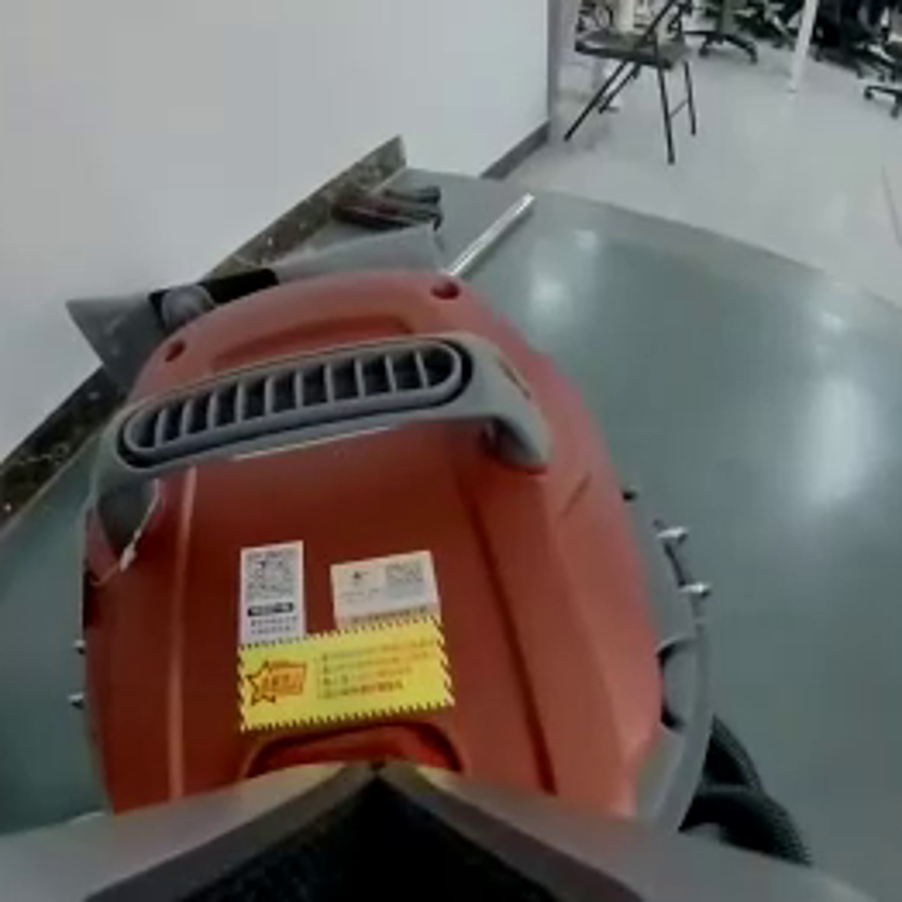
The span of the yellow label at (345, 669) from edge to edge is 0.026 m.
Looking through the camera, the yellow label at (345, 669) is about 0.143 m away.
